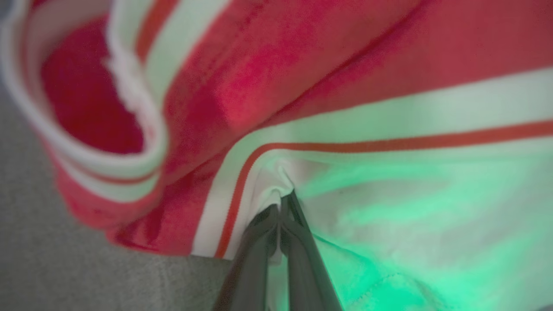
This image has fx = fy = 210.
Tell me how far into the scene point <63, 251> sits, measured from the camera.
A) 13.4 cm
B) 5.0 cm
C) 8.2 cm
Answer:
C)
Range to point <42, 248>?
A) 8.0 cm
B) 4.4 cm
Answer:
A)
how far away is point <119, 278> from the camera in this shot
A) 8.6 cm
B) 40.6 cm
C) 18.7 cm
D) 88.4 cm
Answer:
A)
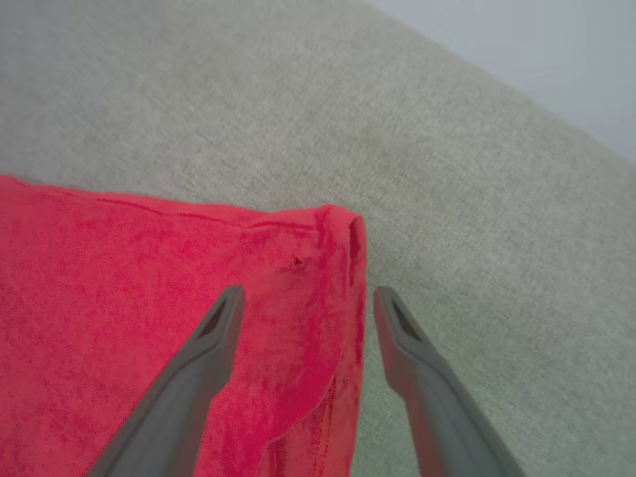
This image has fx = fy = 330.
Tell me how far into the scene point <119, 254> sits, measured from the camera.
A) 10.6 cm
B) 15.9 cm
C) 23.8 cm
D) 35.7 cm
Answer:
B)
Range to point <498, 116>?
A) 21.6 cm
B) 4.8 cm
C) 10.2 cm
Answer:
A)
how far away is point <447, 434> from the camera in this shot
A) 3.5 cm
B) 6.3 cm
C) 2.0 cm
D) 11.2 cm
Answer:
B)
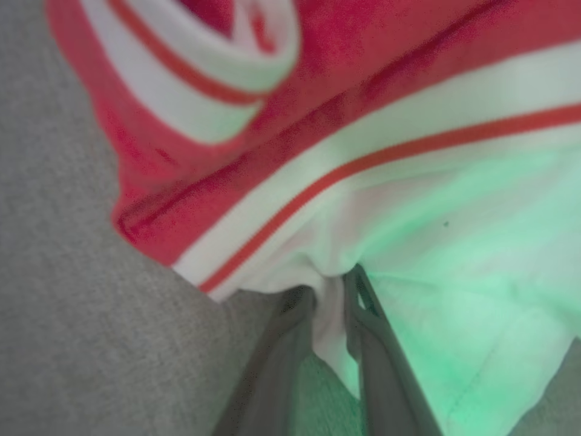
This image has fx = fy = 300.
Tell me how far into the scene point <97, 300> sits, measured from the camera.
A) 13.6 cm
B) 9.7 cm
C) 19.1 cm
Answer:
B)
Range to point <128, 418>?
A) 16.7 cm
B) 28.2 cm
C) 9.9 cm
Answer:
C)
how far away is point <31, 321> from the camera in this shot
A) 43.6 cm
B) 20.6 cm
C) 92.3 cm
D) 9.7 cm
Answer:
D)
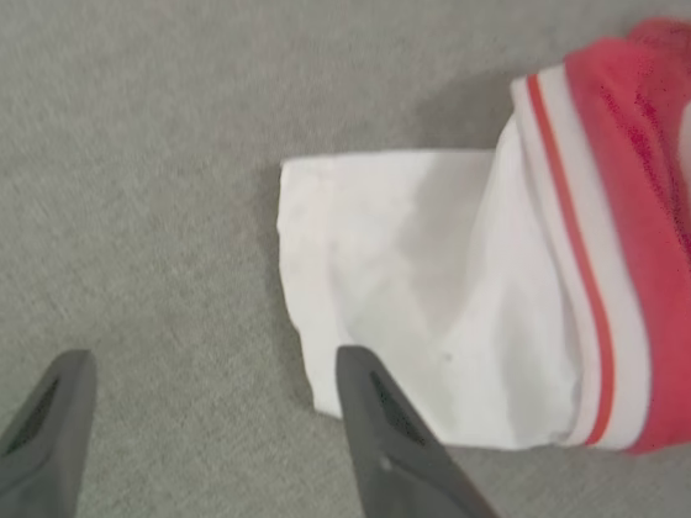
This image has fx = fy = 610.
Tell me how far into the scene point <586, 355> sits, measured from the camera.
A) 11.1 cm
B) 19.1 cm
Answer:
B)
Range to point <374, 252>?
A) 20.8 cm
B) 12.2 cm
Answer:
A)
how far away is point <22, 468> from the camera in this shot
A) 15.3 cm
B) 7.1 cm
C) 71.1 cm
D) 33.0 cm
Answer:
B)
